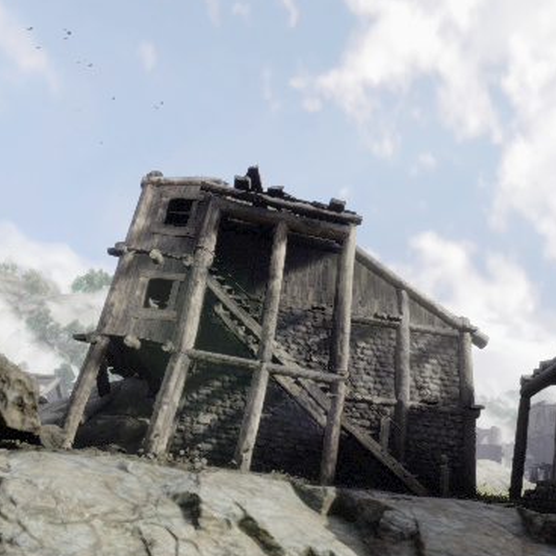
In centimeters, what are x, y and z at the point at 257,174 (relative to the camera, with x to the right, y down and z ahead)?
(-54, -313, 1564)

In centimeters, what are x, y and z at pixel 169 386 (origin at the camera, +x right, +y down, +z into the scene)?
(-290, 303, 1347)

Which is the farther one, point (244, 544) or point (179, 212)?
point (179, 212)

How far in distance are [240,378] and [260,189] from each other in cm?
619

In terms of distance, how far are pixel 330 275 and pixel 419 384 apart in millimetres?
5099

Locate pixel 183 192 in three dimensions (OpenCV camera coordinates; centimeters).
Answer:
(-291, -263, 1631)

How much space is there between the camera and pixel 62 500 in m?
7.59

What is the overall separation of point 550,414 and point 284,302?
118 feet

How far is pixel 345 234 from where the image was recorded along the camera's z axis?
1603cm

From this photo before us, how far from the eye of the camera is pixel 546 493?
10871mm

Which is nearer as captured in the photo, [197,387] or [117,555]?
[117,555]

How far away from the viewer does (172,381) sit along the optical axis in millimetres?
13534

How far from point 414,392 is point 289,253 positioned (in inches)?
266

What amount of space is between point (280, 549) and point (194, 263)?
9.04 metres

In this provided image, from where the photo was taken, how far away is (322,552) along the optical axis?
8.72 metres

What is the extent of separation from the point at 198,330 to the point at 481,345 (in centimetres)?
1022

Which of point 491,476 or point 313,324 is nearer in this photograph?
point 313,324

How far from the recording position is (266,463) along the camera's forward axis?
14926mm

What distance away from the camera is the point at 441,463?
43.4ft

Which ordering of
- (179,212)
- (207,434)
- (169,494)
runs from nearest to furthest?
(169,494)
(207,434)
(179,212)

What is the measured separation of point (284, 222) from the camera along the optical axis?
52.5ft

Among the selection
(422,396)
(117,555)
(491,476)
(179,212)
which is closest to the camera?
(117,555)

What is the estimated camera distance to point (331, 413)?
13543mm
